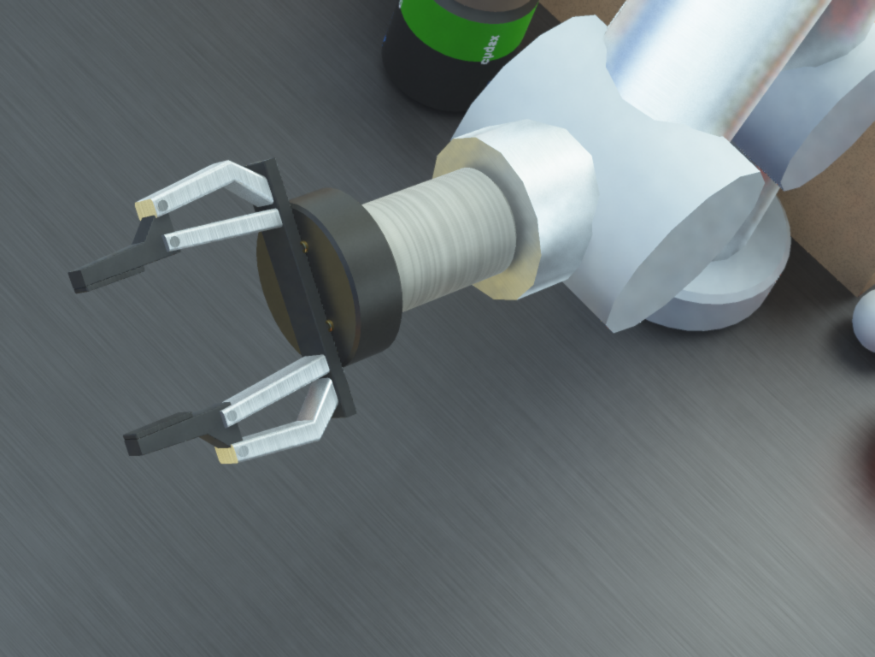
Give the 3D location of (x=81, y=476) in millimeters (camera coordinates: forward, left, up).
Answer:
(1213, 183, -76)

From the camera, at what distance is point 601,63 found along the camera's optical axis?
3.394 ft

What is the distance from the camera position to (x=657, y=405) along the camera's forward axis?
4.387ft

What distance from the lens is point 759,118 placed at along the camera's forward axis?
1.237m

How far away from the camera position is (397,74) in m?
1.412

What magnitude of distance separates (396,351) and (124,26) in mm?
266

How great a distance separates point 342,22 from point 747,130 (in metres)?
0.308

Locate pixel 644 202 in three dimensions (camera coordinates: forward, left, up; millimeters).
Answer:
(1006, -88, 54)

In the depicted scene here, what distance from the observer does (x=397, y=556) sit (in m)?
1.235

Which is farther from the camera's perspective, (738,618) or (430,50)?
(430,50)

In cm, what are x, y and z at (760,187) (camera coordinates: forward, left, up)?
(105.6, -14.5, 6.3)

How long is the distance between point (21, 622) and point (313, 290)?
29.4cm

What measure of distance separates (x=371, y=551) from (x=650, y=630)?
15.5cm

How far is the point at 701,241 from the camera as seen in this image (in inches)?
41.46

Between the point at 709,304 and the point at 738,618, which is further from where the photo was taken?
the point at 709,304

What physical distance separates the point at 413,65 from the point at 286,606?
14.24 inches

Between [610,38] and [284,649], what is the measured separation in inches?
14.08

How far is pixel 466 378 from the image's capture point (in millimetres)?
1313

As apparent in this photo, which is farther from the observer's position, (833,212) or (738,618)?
(833,212)

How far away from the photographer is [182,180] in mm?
945

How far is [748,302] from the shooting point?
4.478ft
